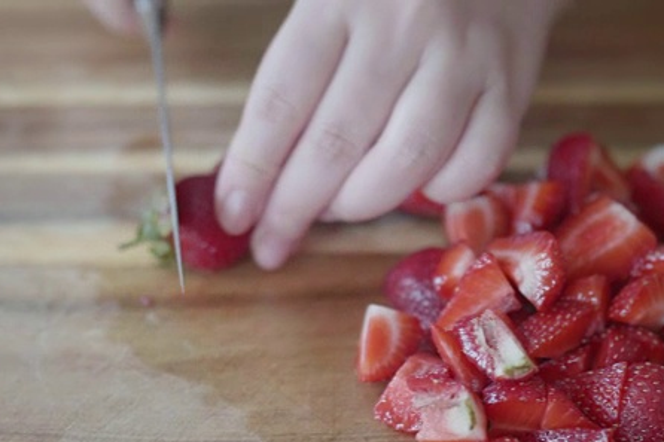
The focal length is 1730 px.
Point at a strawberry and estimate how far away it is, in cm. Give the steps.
Pixel: (194, 229)
Opposite edges: (151, 210), (247, 253)
Size in pixels = √((247 - 151)² + (253 - 210)²) = 105 px
Real size ≈ 3.1 cm
Depth = focal length · real size / size in pixels = 1730 · 3.1 / 105 = 51.1 cm
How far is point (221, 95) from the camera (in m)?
0.58
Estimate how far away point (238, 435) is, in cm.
46.0
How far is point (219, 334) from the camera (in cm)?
49.1
